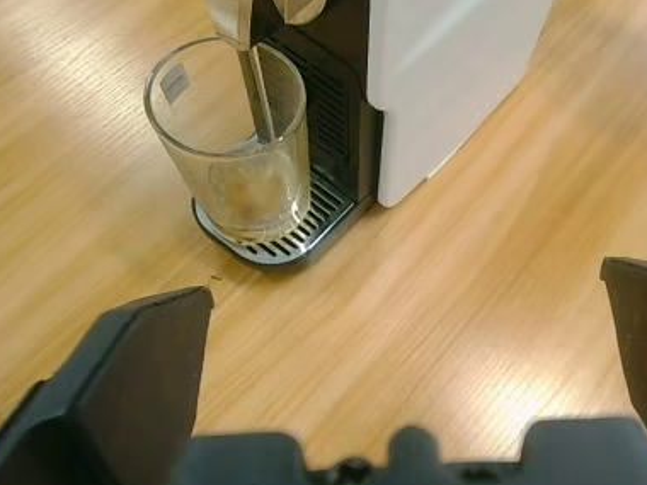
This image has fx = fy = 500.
1. How far into the scene is the surface at [80, 296], counting from the camera in centimetres?
About 32.9 cm from the camera.
2. How far from the camera would you say the surface at [130, 327] is in centimetres?
9.5 cm or so.
3. Say the depth of the surface at [586, 63]. Answer in centimetres.
I'd estimate 42.6 cm.
4. Quick one: depth of the surface at [588, 257] in centimetres?
About 33.5 cm.
5. please estimate depth for the surface at [372, 409]
Answer in centimetres.
28.8 cm from the camera.
6. Quick check: how far is the surface at [586, 63] from the surface at [292, 79] in centimetres?
Close to 29.2 cm.
